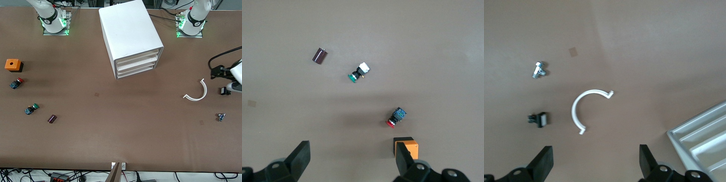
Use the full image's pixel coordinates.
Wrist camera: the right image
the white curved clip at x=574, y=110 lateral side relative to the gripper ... left
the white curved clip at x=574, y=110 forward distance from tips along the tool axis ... 36.4 cm
